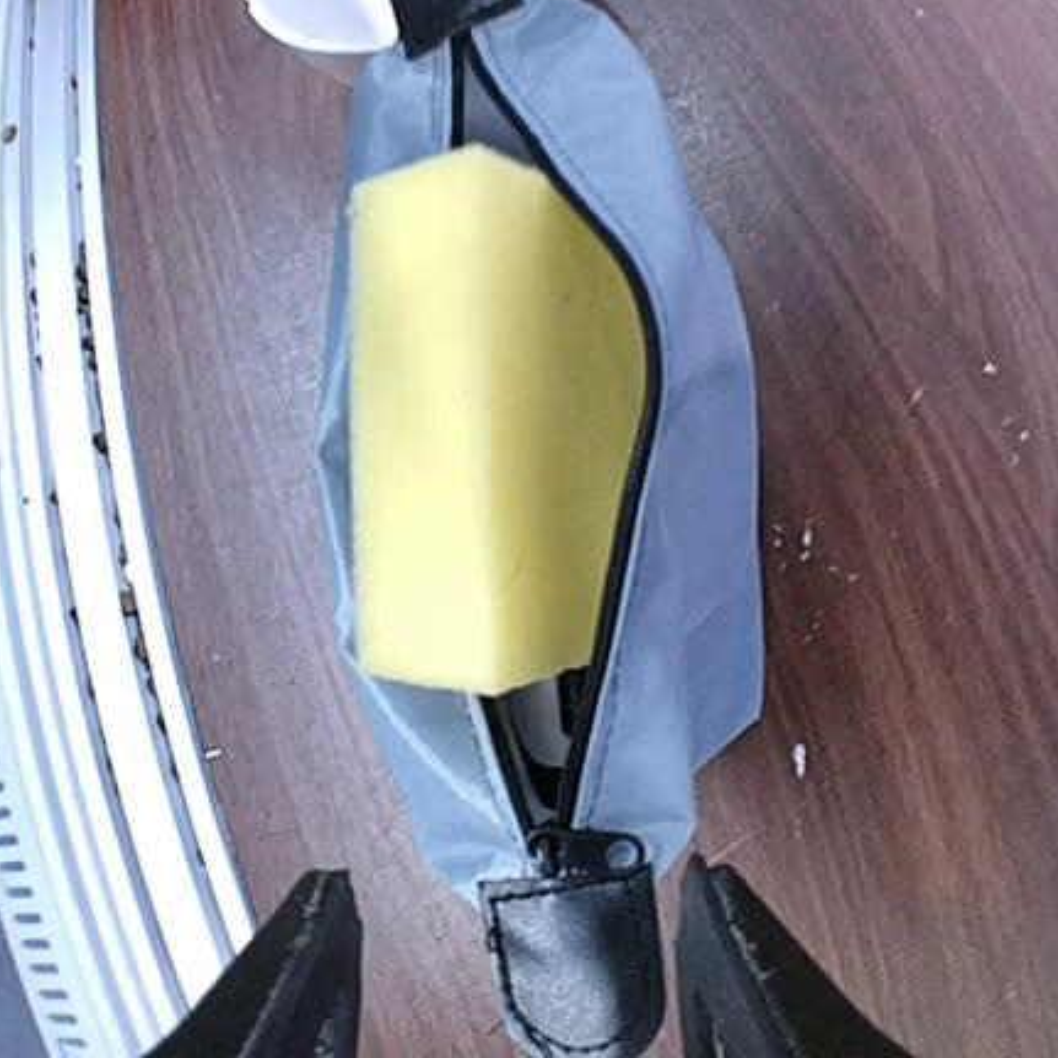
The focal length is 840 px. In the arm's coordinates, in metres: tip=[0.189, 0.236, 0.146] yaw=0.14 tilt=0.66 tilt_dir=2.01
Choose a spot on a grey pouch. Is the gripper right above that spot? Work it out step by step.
Grey pouch: pixel (558, 848)
Going straight down, the gripper lands at: (569, 838)
Error right in the image: about -0.002 m
Error up in the image: about -0.002 m
Image right, in the arm's axes = (cos(yaw), sin(yaw)) = (cos(0.14), sin(0.14)) = (0.990, 0.140)
Image up, in the arm's axes = (-sin(yaw), cos(yaw)) = (-0.140, 0.990)
Move = error right * image right + error up * image up = -0.002 * (0.990, 0.140) + (-0.002) * (-0.140, 0.990) = (-0.002, -0.002) m
Target = tip + move = (0.189, 0.236) + (-0.002, -0.002) = (0.187, 0.234) m
Distance to move = sqrt((-0.002)^2 + (-0.002)^2) = 0.003 m
Lined up (within 0.02 m)? 0.003 < 0.02, so yes
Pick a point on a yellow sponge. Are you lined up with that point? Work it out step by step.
Yellow sponge: pixel (499, 335)
Going straight down, the gripper lands at: (569, 838)
Error right in the image: about -0.005 m
Error up in the image: about 0.080 m
Image right, in the arm's axes = (cos(yaw), sin(yaw)) = (cos(0.14), sin(0.14)) = (0.990, 0.140)
Image up, in the arm's axes = (-sin(yaw), cos(yaw)) = (-0.140, 0.990)
Move = error right * image right + error up * image up = -0.005 * (0.990, 0.140) + 0.080 * (-0.140, 0.990) = (-0.016, 0.079) m
Target = tip + move = (0.189, 0.236) + (-0.016, 0.079) = (0.173, 0.315) m
Distance to move = sqrt((-0.016)^2 + 0.079^2) = 0.081 m
Lined up (within 0.02 m)? 0.081 >= 0.02, so no
